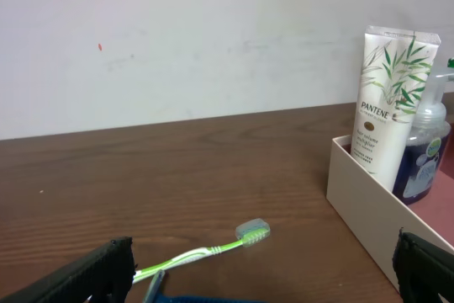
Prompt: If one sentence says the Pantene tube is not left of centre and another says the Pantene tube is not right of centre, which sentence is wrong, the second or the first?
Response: the second

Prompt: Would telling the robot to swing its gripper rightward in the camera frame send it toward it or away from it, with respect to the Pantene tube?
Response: toward it

